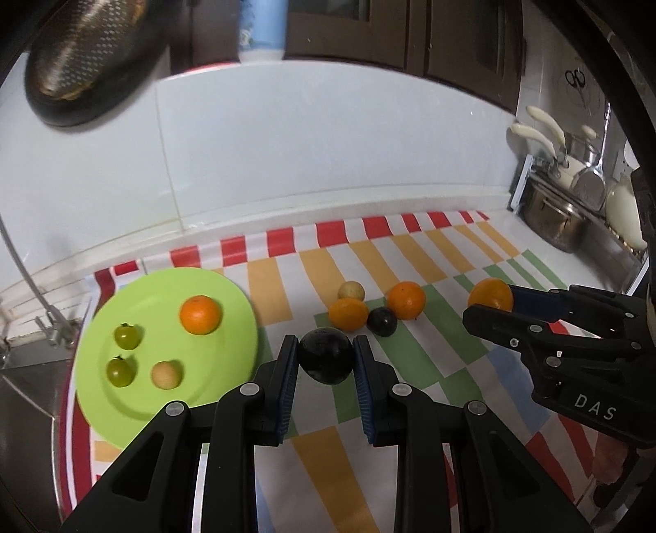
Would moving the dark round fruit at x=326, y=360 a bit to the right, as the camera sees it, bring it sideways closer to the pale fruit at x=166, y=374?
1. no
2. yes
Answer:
1.
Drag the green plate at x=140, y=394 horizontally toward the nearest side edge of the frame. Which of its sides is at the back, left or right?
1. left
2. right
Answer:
2.
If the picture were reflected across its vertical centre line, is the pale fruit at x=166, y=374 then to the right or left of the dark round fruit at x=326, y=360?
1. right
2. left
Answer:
1.
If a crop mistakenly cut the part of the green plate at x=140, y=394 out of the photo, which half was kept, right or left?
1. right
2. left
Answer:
1.
